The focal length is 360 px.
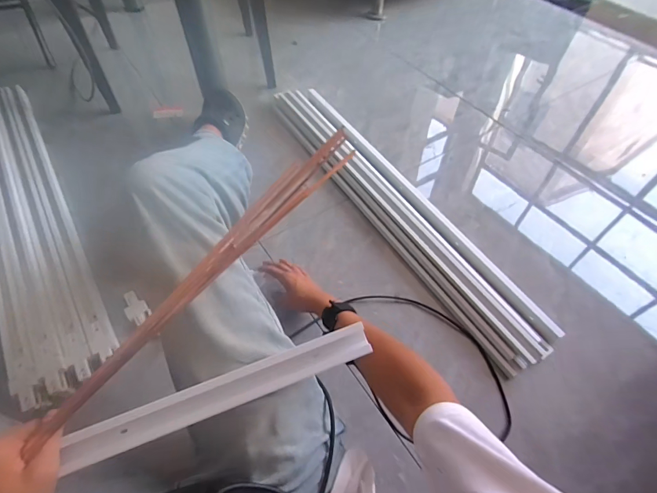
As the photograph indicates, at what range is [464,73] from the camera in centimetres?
131.7

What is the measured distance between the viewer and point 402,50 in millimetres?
1333

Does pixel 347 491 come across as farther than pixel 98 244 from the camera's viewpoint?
No

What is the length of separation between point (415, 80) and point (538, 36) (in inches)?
26.00

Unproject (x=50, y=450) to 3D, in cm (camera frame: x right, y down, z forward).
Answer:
(-25.4, 18.8, 33.4)

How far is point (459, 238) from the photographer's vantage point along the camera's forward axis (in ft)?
2.454

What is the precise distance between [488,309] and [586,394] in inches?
8.24

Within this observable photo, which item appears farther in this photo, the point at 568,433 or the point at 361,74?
the point at 361,74

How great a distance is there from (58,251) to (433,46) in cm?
134.8

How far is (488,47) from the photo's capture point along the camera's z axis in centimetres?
139.5

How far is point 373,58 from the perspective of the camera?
1284 mm

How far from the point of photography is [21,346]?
0.585 meters

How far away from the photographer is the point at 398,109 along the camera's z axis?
3.590 feet

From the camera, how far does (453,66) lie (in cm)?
131.6

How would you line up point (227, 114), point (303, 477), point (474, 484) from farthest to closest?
point (227, 114) → point (303, 477) → point (474, 484)

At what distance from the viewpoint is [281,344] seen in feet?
1.342

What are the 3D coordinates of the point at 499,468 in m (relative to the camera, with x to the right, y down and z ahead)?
(0.129, 0.168, 0.260)

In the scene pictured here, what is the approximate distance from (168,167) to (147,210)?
0.064 metres

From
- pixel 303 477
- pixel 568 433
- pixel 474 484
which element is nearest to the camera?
pixel 474 484

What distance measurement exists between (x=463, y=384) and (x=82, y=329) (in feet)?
2.152

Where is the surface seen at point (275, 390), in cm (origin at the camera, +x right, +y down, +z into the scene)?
(-5.4, 15.0, 37.1)

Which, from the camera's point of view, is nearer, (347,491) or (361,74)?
(347,491)

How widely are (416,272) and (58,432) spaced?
0.582 m
